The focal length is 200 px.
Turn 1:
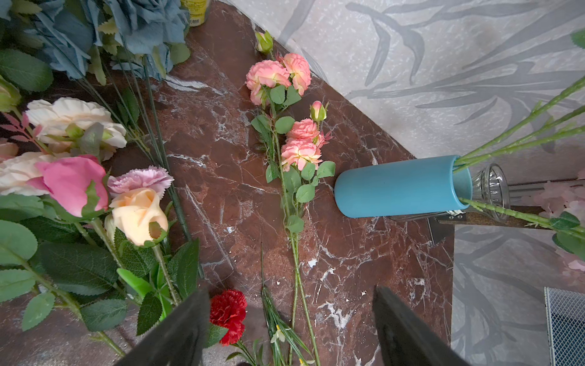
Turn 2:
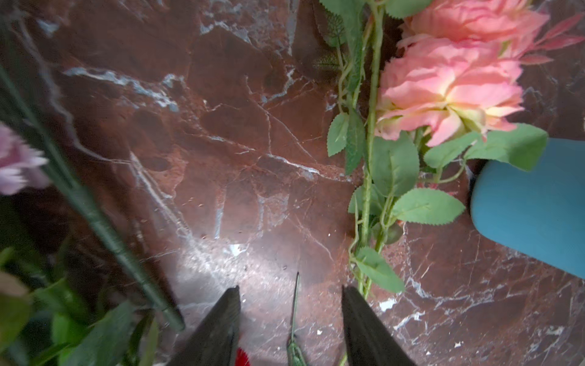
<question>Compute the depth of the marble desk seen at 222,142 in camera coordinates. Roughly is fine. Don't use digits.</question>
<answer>Fourteen centimetres</answer>
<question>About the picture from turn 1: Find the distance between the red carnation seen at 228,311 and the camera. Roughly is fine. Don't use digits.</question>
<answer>Twenty-seven centimetres</answer>
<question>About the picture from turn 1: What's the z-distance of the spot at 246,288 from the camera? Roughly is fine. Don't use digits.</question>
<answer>Thirty-three centimetres</answer>
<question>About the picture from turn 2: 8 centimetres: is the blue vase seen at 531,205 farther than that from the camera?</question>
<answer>Yes</answer>
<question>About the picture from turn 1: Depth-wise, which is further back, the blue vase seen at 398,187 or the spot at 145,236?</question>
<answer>The blue vase seen at 398,187</answer>
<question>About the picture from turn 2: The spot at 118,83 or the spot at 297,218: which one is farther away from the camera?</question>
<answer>The spot at 297,218</answer>
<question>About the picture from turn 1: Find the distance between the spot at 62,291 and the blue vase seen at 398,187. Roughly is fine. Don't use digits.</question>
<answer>Forty-three centimetres</answer>
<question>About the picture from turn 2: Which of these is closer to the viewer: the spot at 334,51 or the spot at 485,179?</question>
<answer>The spot at 334,51</answer>
